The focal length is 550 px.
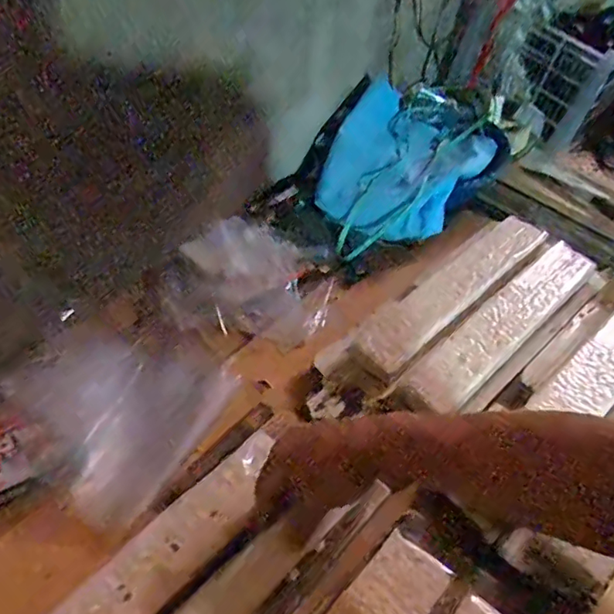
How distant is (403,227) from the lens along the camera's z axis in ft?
2.83

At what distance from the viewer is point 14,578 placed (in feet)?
1.72

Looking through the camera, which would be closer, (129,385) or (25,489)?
(25,489)

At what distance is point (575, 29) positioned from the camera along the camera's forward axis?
0.85 metres

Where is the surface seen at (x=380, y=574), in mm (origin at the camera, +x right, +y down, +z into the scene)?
(65, 238, 489)

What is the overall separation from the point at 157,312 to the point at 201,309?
0.189 ft

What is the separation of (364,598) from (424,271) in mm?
492

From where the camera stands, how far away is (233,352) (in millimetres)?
720

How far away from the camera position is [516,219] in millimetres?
830

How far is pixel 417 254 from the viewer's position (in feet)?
2.81

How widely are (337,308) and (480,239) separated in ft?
0.80

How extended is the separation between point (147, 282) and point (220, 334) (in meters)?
0.12

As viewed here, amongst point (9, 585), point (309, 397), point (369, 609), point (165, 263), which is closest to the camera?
point (369, 609)

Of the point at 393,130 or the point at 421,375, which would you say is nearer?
the point at 421,375

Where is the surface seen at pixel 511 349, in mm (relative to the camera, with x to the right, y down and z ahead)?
(250, 52, 670)

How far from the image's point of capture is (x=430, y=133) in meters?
0.94

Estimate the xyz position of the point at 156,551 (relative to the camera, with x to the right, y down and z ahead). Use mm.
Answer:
(-135, 219, 491)

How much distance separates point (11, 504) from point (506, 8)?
992mm

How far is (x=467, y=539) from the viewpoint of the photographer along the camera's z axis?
53.0 cm

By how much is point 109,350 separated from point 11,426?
0.14m

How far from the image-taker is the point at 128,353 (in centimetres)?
68.9

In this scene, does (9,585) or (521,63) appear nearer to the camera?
(9,585)

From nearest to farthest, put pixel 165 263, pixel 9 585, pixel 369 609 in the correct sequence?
pixel 369 609 < pixel 9 585 < pixel 165 263
